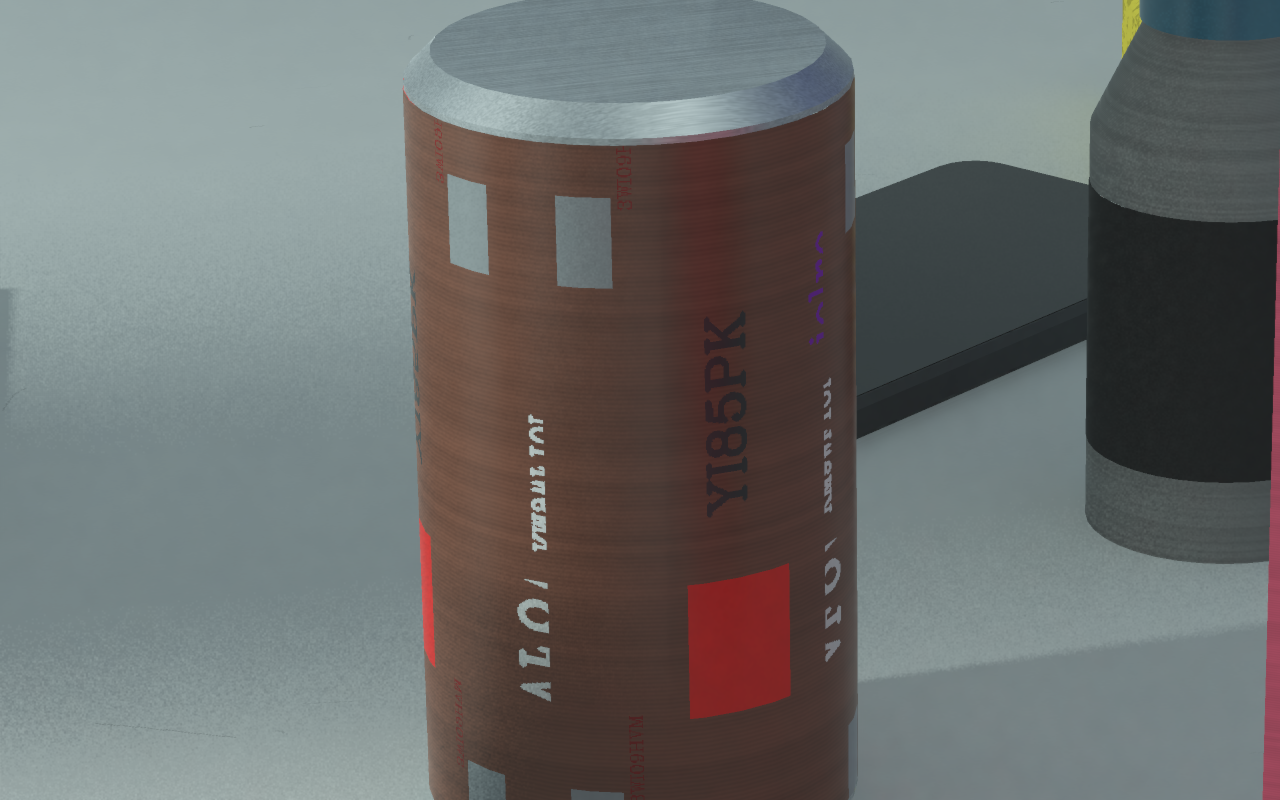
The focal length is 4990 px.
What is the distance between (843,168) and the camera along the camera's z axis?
0.72 meters

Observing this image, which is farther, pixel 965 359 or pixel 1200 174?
pixel 965 359

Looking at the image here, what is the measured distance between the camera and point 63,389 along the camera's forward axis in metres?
0.95

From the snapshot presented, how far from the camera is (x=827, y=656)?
29.27 inches

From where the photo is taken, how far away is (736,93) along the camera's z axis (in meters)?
0.70

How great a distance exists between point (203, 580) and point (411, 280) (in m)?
0.14

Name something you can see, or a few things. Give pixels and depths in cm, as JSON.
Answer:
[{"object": "can", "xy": [635, 401], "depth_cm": 71.3}]

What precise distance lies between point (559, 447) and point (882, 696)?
11.1 cm

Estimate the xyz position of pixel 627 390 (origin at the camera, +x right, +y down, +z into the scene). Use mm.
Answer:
(-2, -1, 712)

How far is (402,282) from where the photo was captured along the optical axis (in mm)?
1003

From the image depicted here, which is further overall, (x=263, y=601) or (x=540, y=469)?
(x=263, y=601)

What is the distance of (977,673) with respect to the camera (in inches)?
32.09

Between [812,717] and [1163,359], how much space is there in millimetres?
133

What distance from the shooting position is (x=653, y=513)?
71.9 centimetres

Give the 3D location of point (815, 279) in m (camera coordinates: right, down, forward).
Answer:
(0.025, -0.017, 0.720)

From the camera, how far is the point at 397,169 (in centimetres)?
107.2

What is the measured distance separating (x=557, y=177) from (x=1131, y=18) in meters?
0.41

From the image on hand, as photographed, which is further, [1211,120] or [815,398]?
[1211,120]
